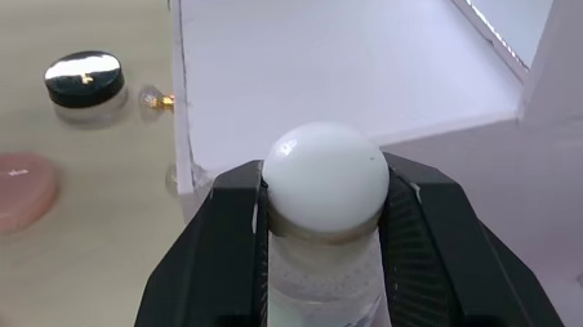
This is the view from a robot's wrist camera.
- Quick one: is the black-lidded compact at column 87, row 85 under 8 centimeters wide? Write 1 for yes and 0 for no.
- 1
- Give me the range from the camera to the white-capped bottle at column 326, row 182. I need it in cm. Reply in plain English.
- 8.4 centimeters or so.
